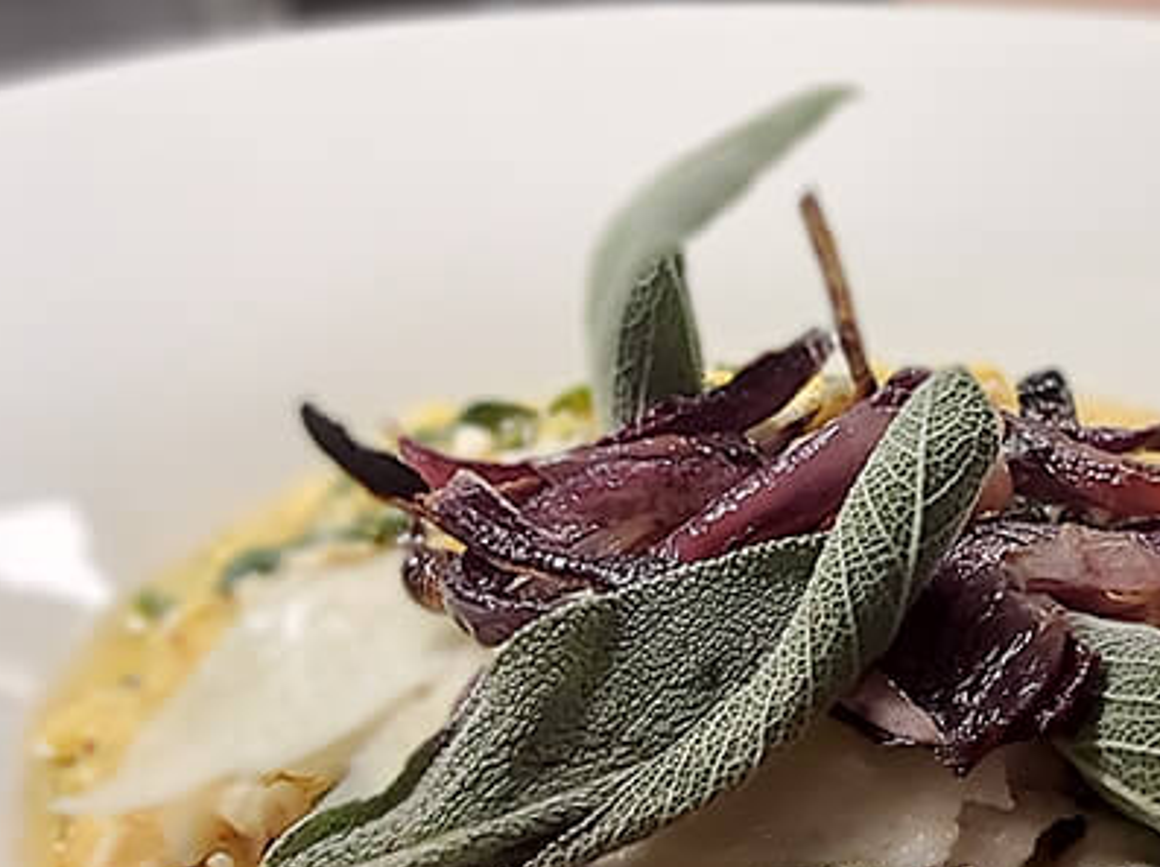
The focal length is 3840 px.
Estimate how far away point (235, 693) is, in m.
0.318
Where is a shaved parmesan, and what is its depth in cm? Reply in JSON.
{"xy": [287, 684], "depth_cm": 31.7}
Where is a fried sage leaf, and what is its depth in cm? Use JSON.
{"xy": [647, 696], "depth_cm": 29.0}
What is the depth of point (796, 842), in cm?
29.4
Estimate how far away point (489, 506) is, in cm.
31.6
